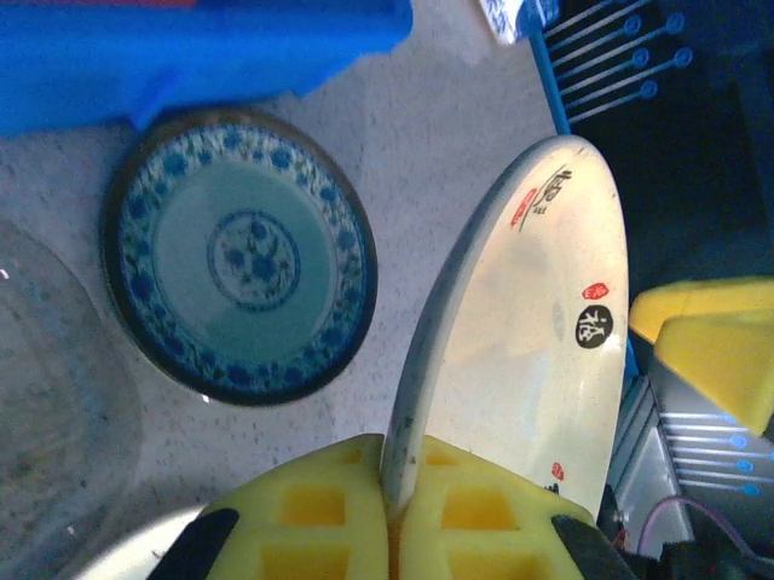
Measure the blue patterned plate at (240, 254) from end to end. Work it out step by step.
Real size ≈ 14.4 cm
Opposite edges: (191, 114), (287, 400)
Apparent size = √((287 - 191)² + (400 - 114)²) = 302 px
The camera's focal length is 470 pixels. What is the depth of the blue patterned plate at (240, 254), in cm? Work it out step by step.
Distance from the camera = focal length · real size / apparent size = 470 · 14.4 / 302 = 22.4 cm
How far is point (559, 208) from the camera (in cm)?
13.5
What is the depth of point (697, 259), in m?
0.567
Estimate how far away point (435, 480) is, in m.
0.071
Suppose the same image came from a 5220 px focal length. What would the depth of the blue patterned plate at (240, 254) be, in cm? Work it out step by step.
Distance from the camera = focal length · real size / apparent size = 5220 · 14.4 / 302 = 248.9 cm
